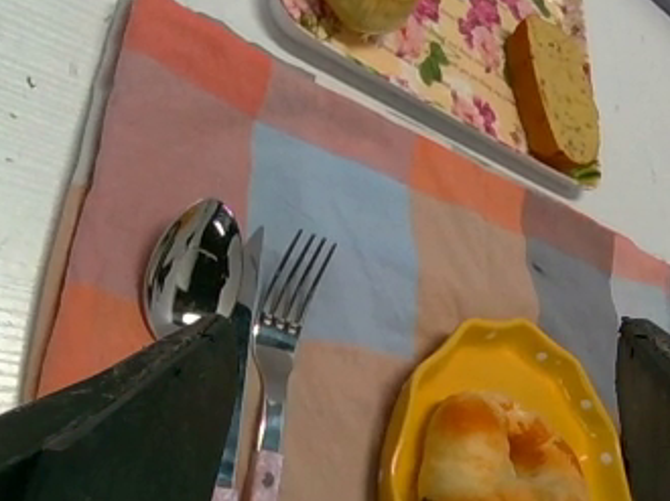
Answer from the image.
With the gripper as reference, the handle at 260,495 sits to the left.
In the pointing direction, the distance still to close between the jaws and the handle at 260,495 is 2 in.
